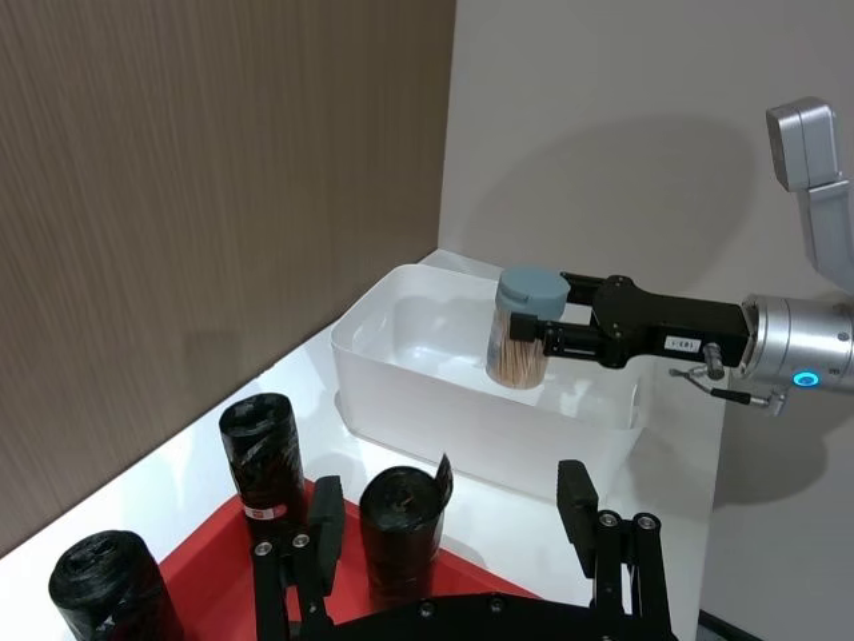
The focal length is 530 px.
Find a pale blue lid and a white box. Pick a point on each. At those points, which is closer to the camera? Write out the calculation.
Pale blue lid: pixel (529, 290), depth ~ 35.9 cm
White box: pixel (419, 394), depth ~ 47.4 cm
Compare the depths: 35.9 < 47.4
Answer: pale blue lid
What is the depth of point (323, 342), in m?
0.691
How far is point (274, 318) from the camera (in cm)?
62.0
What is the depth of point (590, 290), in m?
0.393
